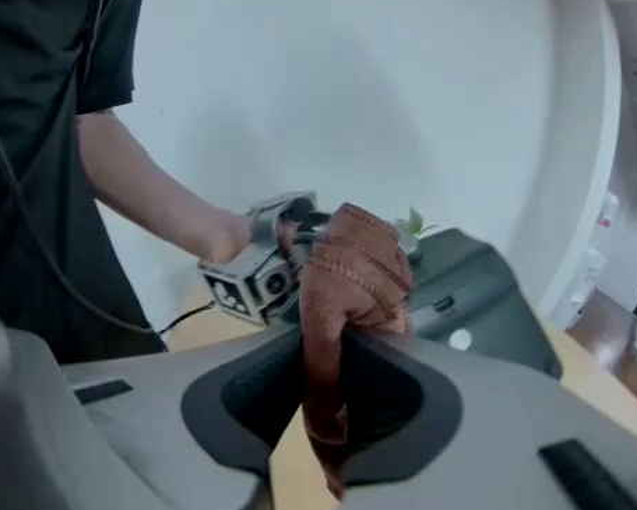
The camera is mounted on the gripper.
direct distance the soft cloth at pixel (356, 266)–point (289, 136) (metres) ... 0.47
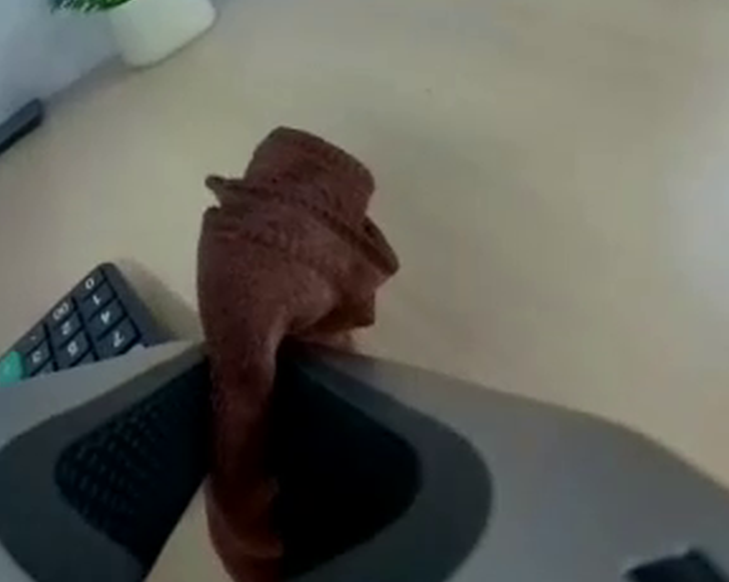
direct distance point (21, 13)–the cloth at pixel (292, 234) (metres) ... 0.49
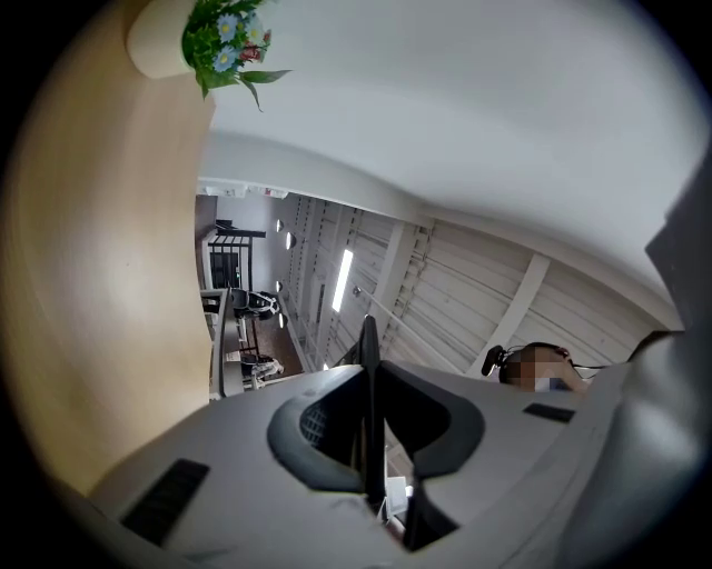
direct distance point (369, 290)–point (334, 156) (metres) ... 2.49
